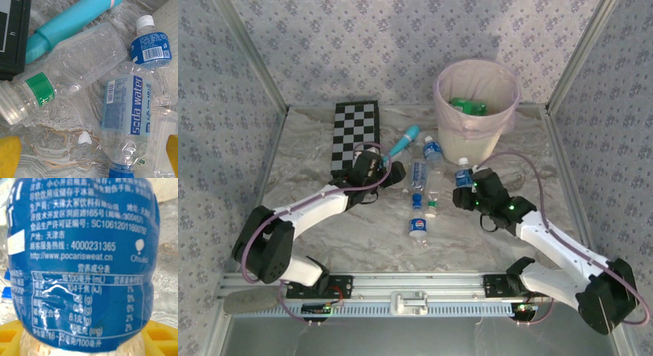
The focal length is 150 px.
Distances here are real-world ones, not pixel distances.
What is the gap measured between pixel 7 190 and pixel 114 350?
29.9cm

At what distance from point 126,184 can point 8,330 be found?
0.083m

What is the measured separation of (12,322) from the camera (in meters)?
0.077

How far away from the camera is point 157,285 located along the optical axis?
205 mm

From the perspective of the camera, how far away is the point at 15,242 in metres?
0.059

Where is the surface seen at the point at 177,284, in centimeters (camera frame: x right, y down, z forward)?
(11.9, 2.4, 19.9)

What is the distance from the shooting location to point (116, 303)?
5.5 centimetres

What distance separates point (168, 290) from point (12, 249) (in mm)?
201

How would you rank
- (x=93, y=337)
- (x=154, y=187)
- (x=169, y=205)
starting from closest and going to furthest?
(x=93, y=337) < (x=154, y=187) < (x=169, y=205)

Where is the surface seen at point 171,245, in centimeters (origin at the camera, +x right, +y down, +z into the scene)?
(11.9, -3.0, 21.4)

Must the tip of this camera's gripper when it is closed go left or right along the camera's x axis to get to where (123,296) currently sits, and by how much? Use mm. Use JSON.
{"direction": "right", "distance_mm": 18}

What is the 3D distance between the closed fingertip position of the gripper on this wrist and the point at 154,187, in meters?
0.203

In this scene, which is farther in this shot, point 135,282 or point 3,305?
point 3,305

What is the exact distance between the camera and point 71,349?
0.169ft

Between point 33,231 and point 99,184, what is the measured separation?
0.031m

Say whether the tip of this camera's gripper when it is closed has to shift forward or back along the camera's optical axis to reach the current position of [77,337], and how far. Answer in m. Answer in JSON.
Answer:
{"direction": "back", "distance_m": 0.042}

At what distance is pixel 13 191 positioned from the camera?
0.060m

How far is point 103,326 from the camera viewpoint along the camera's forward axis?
0.172 ft

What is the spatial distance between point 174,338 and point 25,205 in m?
0.085

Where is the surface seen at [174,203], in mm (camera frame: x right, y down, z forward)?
(132, -99, 230)

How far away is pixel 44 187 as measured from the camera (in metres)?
0.053

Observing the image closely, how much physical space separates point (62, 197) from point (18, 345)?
62 mm

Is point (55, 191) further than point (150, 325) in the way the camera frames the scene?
No

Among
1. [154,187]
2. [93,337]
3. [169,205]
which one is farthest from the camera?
[169,205]

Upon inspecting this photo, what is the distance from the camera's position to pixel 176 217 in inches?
8.80

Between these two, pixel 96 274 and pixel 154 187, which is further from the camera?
pixel 154 187

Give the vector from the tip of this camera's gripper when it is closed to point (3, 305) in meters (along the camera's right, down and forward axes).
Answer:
(-0.146, 0.032, 0.152)
